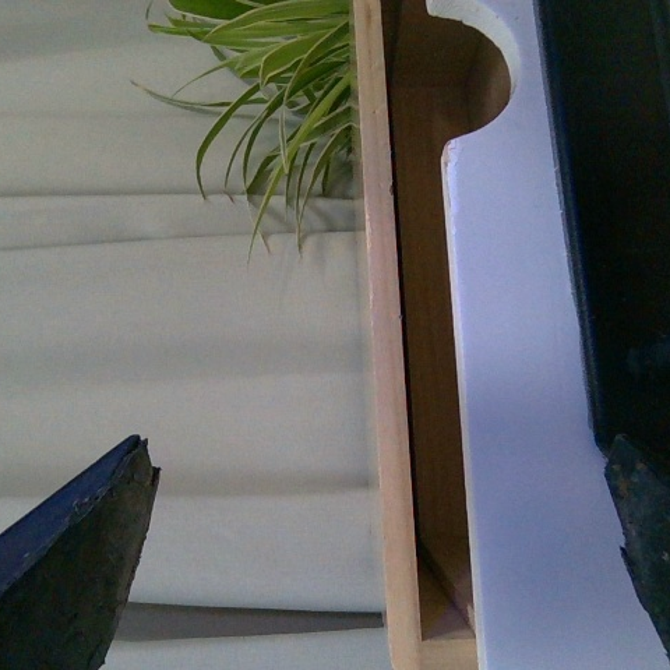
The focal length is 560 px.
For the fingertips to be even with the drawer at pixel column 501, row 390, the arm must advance 20 mm.
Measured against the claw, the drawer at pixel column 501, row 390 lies right.
